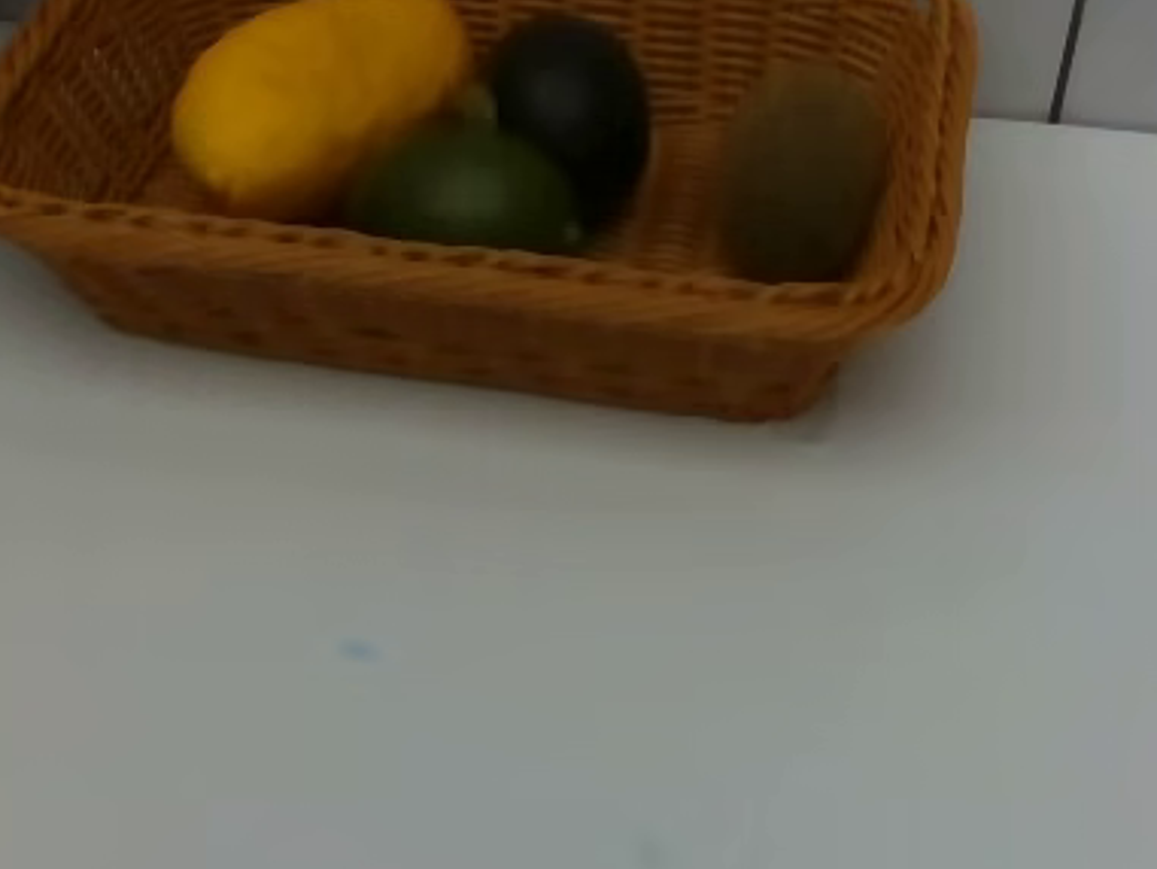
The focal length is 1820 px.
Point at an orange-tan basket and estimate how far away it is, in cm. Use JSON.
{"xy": [53, 159], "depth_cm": 57.9}
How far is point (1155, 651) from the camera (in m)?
0.49
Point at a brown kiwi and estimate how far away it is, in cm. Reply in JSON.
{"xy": [809, 144], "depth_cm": 56.0}
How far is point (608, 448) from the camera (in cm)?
54.6
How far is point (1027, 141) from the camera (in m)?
0.66
